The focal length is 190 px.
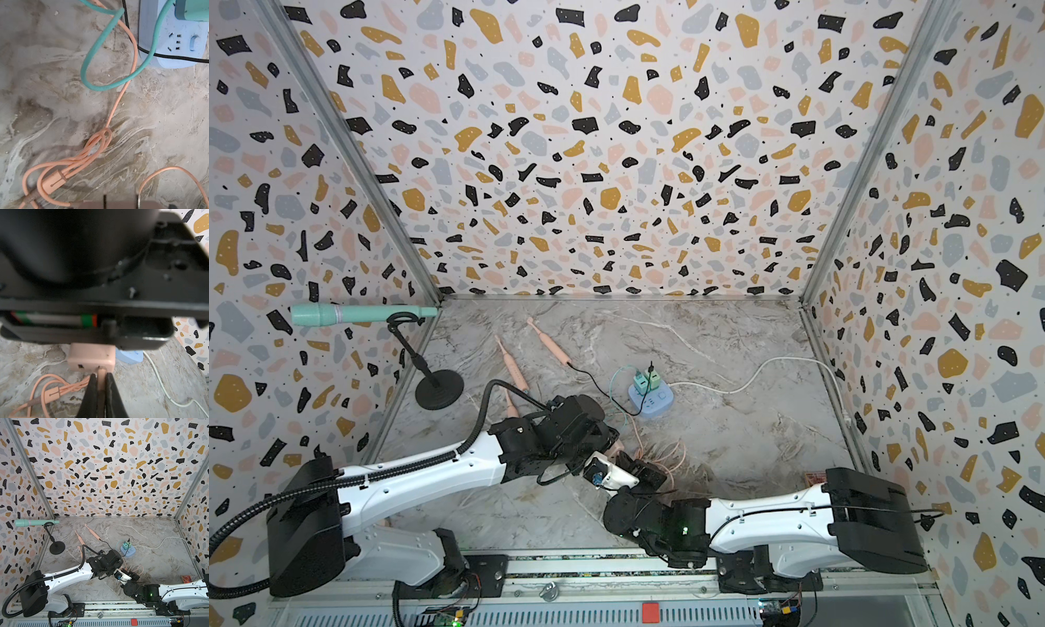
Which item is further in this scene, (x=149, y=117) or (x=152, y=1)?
(x=149, y=117)

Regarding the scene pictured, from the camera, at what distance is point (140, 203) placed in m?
0.09

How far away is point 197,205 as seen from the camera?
432 mm

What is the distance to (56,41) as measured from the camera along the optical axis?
171mm

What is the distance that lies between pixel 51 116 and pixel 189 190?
1.123 ft

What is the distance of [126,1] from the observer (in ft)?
0.65

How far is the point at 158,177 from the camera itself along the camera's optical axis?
1.027 feet

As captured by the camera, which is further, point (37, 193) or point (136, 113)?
point (136, 113)

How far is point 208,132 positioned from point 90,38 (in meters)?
0.31

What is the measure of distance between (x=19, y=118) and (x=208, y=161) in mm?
397

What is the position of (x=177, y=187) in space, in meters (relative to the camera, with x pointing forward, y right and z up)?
(0.357, 0.140, -0.148)

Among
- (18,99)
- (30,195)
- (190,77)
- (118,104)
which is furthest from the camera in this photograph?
(190,77)

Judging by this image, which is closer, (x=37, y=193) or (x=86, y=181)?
(x=37, y=193)

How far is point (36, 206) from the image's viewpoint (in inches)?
7.73

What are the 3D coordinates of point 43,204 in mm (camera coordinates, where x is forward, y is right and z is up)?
(204, -63, -98)

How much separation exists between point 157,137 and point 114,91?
0.11 meters

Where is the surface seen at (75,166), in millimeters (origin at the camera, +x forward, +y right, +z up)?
(195, -28, -58)

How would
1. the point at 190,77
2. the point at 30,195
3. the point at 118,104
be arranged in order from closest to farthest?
the point at 30,195, the point at 118,104, the point at 190,77

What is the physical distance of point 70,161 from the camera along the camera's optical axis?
18.9 cm

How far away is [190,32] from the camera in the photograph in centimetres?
22.2

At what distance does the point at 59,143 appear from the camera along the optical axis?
197 mm

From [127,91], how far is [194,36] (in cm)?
10.1

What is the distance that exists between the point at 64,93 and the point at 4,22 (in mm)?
70
